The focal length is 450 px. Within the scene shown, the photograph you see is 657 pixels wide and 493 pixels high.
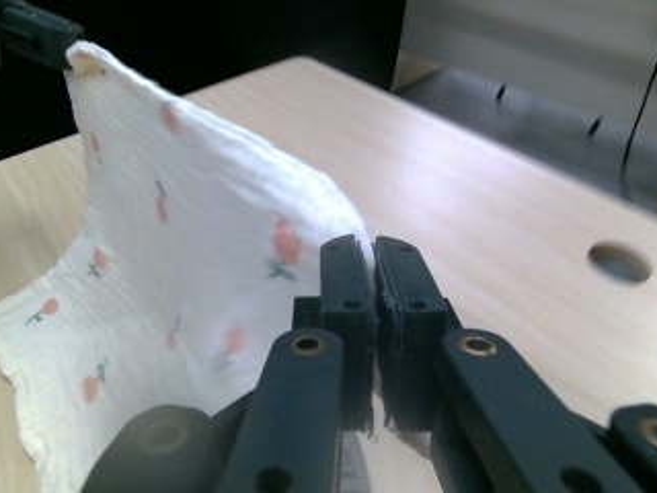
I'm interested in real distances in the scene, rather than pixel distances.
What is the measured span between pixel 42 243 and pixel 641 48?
4.962 ft

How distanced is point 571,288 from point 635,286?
0.173 feet

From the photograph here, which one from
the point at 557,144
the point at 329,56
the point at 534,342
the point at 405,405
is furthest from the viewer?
the point at 557,144

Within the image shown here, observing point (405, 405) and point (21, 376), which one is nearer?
point (405, 405)

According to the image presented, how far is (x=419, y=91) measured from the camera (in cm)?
201.5

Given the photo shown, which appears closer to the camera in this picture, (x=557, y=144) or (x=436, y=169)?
(x=436, y=169)

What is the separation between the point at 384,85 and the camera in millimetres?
1444

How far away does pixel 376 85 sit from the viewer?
1.421 metres

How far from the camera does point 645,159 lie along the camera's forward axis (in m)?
1.538

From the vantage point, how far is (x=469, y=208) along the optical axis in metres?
0.441

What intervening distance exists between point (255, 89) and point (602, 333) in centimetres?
52.7

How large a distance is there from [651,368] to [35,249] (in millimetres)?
518

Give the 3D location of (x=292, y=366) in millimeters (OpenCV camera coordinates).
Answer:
(-5, 16, 61)

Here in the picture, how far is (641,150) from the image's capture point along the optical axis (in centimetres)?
157.8

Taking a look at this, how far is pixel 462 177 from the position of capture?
0.479m

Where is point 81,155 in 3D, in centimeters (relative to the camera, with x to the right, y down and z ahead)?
(-29.6, -10.9, 52.9)

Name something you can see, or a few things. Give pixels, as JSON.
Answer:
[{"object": "cloth", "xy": [169, 257]}]

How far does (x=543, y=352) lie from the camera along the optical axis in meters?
0.324
